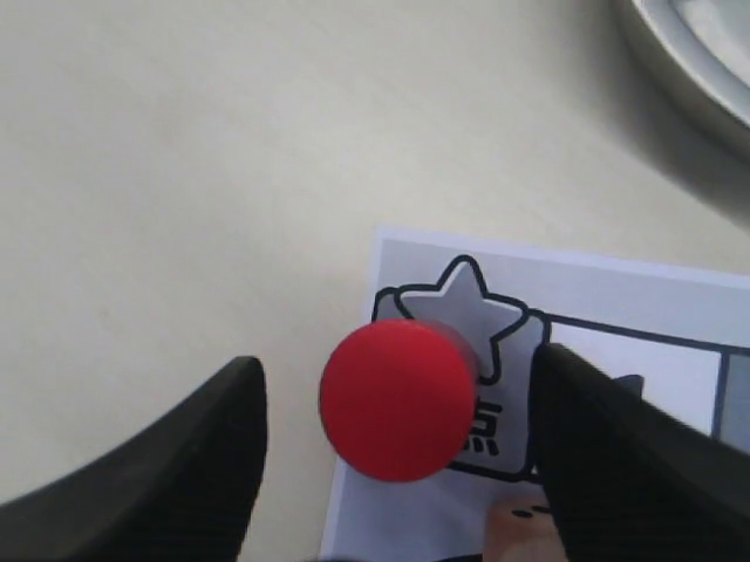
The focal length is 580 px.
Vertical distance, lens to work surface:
179 mm
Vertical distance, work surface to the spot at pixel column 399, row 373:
55 mm
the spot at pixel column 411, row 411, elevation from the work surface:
55 mm
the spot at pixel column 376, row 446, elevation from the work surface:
55 mm
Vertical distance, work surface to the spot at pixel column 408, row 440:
55 mm
